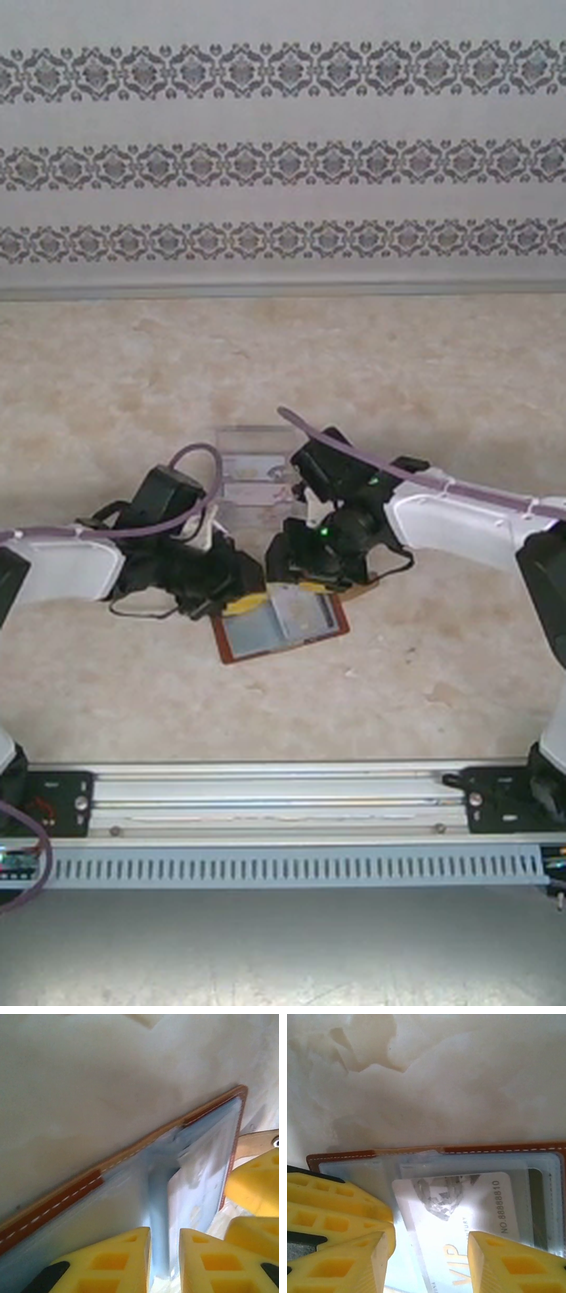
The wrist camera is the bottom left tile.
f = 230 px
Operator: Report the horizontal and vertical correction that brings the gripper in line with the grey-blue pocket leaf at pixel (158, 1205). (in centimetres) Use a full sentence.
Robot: For the TCP to aim directly at the grey-blue pocket leaf at pixel (158, 1205), the required in-plane correction is 0.3 cm left and 1.0 cm up.
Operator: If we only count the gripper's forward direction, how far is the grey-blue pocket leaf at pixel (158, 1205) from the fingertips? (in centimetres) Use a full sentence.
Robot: Looking down the gripper's axis, the fingertips are behind the grey-blue pocket leaf at pixel (158, 1205) by 0.9 cm.
